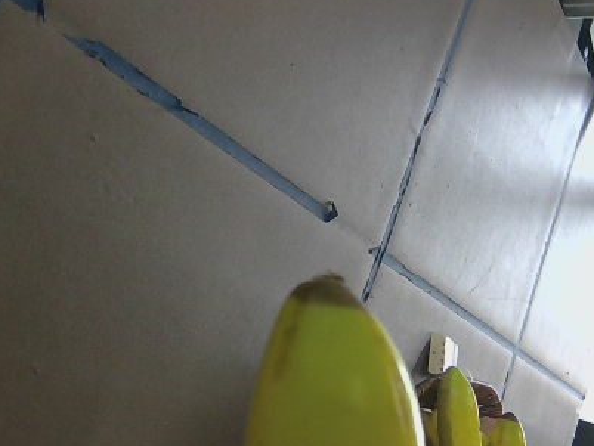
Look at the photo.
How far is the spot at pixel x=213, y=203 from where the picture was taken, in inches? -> 17.3 inches
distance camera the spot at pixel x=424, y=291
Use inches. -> 27.2 inches
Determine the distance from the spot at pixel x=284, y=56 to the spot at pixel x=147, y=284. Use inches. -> 7.1 inches
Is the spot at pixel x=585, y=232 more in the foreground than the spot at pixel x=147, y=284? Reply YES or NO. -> NO
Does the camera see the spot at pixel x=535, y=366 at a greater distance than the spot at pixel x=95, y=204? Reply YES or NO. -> YES
